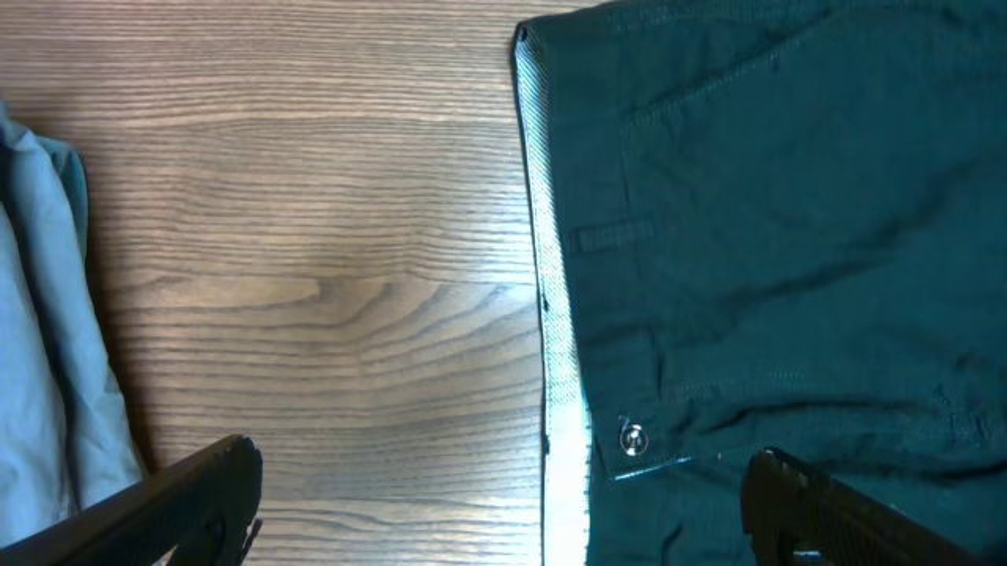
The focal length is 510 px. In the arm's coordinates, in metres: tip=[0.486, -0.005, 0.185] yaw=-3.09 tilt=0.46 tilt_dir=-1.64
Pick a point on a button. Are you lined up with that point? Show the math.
Button: pixel (631, 437)
Going straight down, the gripper lands at: (483, 345)
Gap right in the picture ≈ 0.083 m
Gap up in the picture ≈ -0.050 m
Picture right, in the arm's axes = (cos(yaw), sin(yaw)) = (cos(-3.09), sin(-3.09)) = (-0.999, -0.052)
Picture up, in the arm's axes = (-sin(yaw), cos(yaw)) = (0.052, -0.999)
Move = gap right × picture right + gap up × picture up = 0.083 × (-0.999, -0.052) + (-0.050) × (0.052, -0.999) = (-0.086, 0.046) m
Target = tip + move = (0.486, -0.005) + (-0.086, 0.046) = (0.400, 0.041) m
Length of the move = √((-0.086)² + 0.046²) = 0.098 m
Lined up (within 0.02 m)? 0.098 ≥ 0.02, so no
